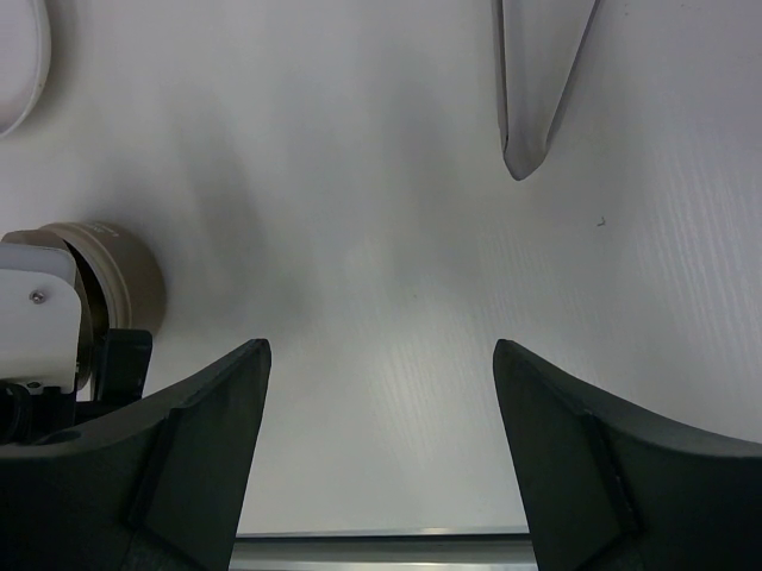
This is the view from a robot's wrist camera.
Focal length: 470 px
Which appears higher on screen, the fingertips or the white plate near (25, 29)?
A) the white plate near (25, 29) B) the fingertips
A) the white plate near (25, 29)
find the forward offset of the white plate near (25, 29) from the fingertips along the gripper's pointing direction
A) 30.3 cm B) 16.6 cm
A) 30.3 cm
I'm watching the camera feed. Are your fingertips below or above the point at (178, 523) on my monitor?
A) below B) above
B) above
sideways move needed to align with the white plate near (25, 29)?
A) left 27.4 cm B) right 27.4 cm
A) left 27.4 cm
